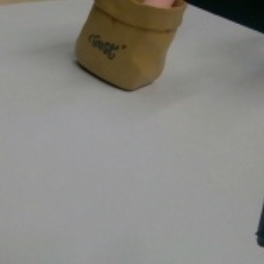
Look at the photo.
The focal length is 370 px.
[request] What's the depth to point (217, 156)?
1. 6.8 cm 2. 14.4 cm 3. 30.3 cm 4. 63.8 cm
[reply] 3.
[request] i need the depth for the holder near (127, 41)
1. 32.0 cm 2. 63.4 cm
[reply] 1.
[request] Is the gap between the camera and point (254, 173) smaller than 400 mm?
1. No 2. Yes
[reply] 2.
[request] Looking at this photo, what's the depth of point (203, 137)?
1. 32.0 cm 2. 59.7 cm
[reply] 1.
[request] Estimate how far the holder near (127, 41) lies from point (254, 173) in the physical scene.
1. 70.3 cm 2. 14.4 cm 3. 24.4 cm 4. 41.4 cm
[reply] 2.
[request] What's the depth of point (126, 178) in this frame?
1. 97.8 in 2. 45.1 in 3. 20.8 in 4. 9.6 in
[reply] 4.
